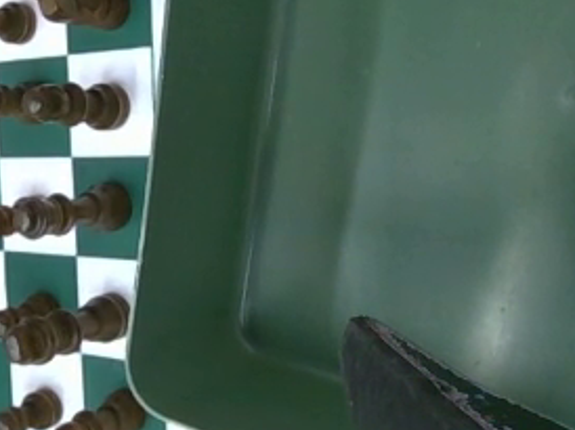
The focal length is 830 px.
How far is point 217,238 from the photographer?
0.821ft

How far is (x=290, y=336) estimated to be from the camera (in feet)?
0.867

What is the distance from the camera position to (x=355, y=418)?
0.472 feet

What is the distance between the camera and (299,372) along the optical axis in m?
0.261

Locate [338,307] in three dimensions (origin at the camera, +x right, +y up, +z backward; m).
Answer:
(0.015, -0.028, -0.257)

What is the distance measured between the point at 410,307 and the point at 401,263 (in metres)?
0.013

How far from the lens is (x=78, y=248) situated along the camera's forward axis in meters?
0.297

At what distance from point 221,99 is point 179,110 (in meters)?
0.022

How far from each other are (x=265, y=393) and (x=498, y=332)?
0.068 metres

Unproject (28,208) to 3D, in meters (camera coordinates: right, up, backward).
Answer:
(-0.080, 0.002, -0.245)

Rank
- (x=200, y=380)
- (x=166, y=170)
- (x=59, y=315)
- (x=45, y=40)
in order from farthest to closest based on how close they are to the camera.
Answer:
(x=45, y=40) > (x=59, y=315) > (x=200, y=380) > (x=166, y=170)

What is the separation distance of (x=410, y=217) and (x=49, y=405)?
15.7 centimetres

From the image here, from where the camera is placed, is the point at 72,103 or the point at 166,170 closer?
the point at 166,170

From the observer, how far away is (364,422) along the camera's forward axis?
0.455 feet

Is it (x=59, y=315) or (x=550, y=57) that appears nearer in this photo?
(x=550, y=57)

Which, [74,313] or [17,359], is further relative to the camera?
[74,313]

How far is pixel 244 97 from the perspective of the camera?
250 millimetres

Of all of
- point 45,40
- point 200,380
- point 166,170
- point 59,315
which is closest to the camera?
point 166,170

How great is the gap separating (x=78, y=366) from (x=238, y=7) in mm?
149

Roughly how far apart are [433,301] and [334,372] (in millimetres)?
39

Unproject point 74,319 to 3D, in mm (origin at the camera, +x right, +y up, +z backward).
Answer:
(-71, -35, -266)

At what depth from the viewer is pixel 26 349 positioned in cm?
24.7

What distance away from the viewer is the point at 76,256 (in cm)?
29.8
